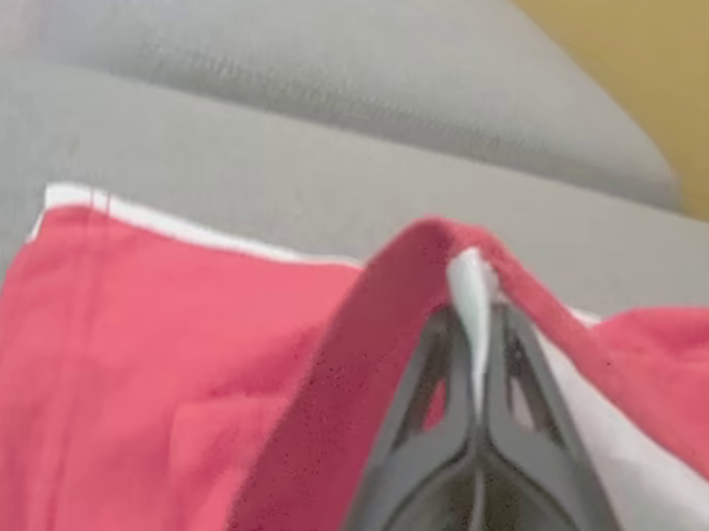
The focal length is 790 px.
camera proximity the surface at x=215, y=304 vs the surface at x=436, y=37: surface at x=215, y=304
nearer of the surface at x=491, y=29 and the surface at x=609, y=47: surface at x=491, y=29
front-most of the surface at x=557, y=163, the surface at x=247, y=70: surface at x=247, y=70
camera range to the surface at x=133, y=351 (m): 0.211
